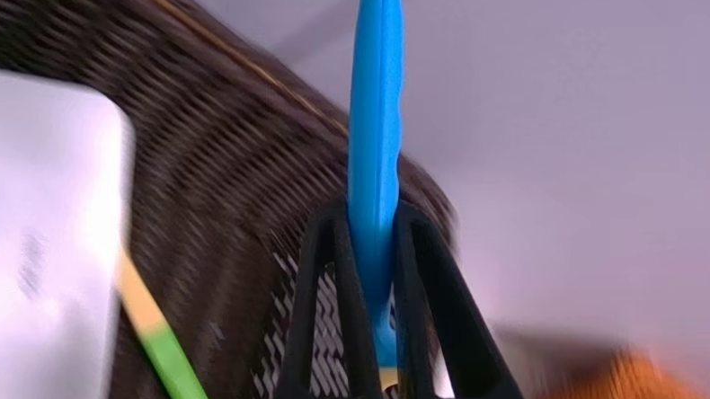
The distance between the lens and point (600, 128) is 232 mm.
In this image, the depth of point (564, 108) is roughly 229 mm.
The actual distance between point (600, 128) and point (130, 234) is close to 211 mm.
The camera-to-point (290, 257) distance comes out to 323 mm.
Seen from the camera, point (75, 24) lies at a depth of 204 mm.
